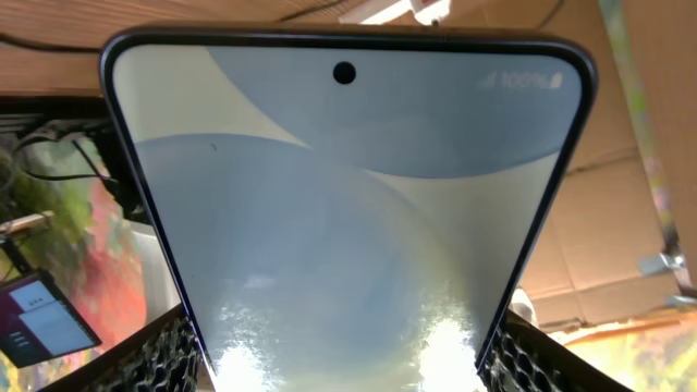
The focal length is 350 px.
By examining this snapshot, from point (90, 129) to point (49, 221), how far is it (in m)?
1.14

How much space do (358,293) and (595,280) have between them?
1058 millimetres

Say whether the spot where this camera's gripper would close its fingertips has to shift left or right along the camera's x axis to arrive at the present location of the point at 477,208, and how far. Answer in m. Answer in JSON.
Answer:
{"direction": "right", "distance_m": 0.026}

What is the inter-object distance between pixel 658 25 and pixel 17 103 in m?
0.97

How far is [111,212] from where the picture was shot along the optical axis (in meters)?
1.18

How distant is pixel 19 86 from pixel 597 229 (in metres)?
1.10

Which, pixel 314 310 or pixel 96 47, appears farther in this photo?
pixel 96 47

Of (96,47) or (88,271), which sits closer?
(96,47)

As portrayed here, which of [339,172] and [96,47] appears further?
[96,47]

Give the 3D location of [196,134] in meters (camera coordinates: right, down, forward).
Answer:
(-0.027, -0.011, 0.062)

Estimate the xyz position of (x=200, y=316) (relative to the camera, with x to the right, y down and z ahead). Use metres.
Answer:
(-0.036, 0.029, 0.085)

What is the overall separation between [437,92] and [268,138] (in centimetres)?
2.9

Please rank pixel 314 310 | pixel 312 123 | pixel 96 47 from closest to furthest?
pixel 312 123
pixel 314 310
pixel 96 47

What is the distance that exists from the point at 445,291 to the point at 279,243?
0.125ft

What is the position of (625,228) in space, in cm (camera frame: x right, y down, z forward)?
(67.7, 7.7, 86.0)

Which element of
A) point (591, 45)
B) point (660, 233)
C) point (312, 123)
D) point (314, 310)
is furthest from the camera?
point (660, 233)

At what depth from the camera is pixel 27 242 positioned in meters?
1.31

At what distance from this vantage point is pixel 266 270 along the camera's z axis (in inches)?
3.02

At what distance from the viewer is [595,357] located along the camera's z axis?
955mm

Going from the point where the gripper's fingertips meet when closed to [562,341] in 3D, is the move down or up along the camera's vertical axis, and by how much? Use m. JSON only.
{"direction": "down", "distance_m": 0.365}

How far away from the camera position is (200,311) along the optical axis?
0.08m

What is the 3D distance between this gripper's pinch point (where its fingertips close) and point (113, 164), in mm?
465

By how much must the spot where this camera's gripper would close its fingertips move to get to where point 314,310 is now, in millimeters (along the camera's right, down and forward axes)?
(-7, -7, -12)

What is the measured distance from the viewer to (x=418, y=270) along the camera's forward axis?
2.98 inches

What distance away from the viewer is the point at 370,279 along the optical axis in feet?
0.25

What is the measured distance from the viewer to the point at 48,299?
119.4 centimetres

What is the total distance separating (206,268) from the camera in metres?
0.08
